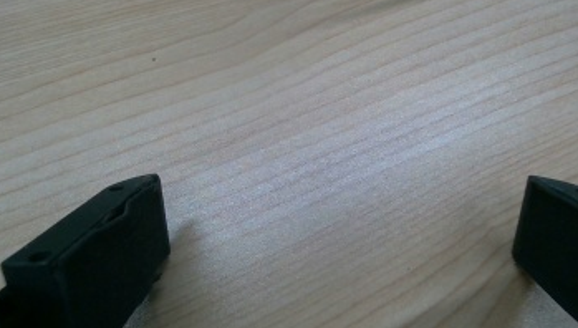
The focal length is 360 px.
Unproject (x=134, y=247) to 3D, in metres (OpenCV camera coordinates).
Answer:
(-0.031, 0.017, 0.074)

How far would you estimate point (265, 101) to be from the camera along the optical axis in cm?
12.0

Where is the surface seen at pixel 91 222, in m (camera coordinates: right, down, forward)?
(-0.035, 0.011, 0.066)

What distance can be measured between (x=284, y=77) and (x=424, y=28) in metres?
0.057

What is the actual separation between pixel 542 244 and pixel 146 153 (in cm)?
10.8

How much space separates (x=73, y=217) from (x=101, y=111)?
0.208ft

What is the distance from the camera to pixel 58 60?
0.131m

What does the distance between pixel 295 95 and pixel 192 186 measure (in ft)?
0.146

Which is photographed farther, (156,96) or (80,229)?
(156,96)

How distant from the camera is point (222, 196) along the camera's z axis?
0.347 ft

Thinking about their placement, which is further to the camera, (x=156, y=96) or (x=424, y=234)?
(x=156, y=96)

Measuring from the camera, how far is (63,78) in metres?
0.127

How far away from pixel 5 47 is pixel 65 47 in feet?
0.071

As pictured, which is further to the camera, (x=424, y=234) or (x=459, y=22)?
(x=459, y=22)

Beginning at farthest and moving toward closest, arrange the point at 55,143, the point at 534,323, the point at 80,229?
the point at 55,143 → the point at 534,323 → the point at 80,229

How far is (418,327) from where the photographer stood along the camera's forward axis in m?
0.088

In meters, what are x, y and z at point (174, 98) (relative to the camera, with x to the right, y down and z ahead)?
(-0.038, -0.022, 0.122)

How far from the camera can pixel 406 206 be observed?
0.336ft

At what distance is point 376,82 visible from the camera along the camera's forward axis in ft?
0.401

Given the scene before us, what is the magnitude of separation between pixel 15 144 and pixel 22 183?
15mm

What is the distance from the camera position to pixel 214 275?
96mm

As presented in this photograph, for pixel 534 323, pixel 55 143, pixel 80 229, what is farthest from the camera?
pixel 55 143

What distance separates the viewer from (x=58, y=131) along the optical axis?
0.117m
